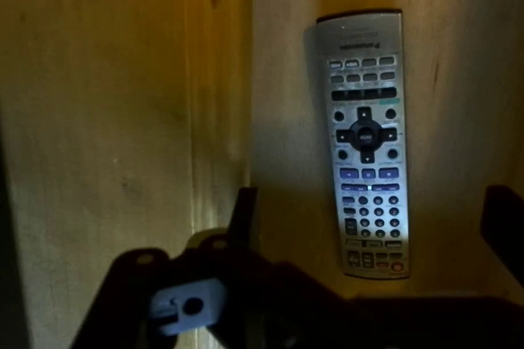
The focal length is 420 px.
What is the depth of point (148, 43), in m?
0.139
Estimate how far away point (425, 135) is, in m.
0.282
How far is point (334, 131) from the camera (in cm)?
27.3
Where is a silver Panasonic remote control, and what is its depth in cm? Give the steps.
Location: (369, 166)
Edges: (329, 147), (406, 144)
Size in pixels = sqrt((406 - 329)^2 + (147 - 144)^2) = 77 px
Physical size: about 4.9 cm
Depth = focal length * physical size / size in pixels = 420 * 4.9 / 77 = 26.7 cm
